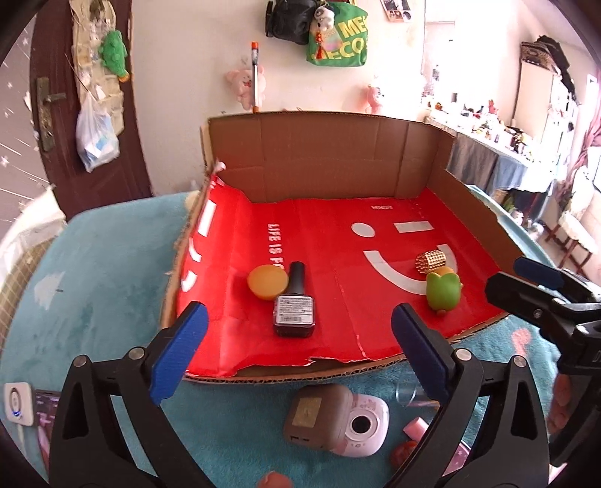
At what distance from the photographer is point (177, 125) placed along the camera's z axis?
3.541 ft

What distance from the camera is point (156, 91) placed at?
2.983 ft

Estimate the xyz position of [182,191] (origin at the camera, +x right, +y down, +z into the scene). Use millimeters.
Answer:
(-756, -317, 1355)

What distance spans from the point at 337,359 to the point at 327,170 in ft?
0.84

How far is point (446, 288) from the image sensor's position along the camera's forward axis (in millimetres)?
192

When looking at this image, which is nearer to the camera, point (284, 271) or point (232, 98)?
point (284, 271)

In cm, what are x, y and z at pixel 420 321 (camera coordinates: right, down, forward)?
(5.3, 3.5, 8.6)

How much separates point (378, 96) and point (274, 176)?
3.823 feet

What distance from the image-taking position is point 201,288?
19.3 cm

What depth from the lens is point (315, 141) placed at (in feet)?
0.97

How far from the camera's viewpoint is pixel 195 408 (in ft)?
0.44

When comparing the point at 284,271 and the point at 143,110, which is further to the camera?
the point at 143,110

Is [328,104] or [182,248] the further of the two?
[328,104]

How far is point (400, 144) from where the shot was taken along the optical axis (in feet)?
1.01

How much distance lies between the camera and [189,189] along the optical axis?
53.56 inches

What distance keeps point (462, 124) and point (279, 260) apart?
5.694 ft

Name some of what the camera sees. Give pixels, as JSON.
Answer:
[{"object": "teal blanket", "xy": [98, 285]}]

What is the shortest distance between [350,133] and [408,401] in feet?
1.05
